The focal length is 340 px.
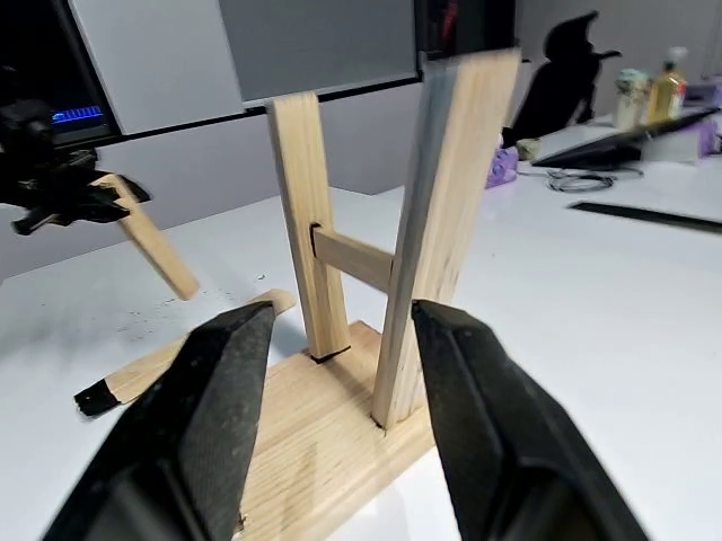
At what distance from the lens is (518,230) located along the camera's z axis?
0.515 meters

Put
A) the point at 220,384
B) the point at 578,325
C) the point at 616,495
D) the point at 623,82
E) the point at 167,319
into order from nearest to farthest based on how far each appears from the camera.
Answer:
the point at 616,495 < the point at 220,384 < the point at 578,325 < the point at 167,319 < the point at 623,82

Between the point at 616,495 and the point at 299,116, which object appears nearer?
the point at 616,495

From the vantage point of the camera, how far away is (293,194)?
0.812 feet

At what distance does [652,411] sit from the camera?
0.758 ft

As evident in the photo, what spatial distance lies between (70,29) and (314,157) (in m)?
1.331

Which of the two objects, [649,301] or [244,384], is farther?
[649,301]

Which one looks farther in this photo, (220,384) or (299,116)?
(299,116)

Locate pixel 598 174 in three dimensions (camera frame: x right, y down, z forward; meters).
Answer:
(0.480, -0.227, 0.671)

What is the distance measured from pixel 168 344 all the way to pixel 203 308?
3.71 inches

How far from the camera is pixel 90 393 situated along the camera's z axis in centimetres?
32.0

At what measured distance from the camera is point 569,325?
32.0 cm

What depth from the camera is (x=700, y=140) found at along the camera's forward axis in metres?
0.651

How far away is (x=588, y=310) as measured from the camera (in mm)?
333

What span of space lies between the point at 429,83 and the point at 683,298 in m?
0.355

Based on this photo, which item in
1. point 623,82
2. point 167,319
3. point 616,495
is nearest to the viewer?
point 616,495

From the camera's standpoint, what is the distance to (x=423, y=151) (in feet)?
0.464

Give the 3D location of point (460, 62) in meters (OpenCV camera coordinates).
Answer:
(0.038, -0.080, 0.121)

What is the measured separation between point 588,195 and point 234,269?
615 millimetres

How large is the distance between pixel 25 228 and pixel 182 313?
19.9 cm

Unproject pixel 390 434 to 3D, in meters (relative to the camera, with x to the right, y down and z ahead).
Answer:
(0.025, 0.097, 0.230)

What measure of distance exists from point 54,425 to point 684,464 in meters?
0.484

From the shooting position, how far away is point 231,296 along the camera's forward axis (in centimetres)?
47.8
